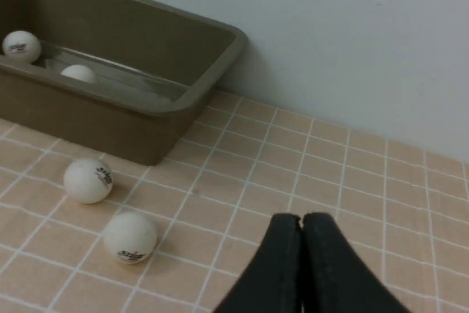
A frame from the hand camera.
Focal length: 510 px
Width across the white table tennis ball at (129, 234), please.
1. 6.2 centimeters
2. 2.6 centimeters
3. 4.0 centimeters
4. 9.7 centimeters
3
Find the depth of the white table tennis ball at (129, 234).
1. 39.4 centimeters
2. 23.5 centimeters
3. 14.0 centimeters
1
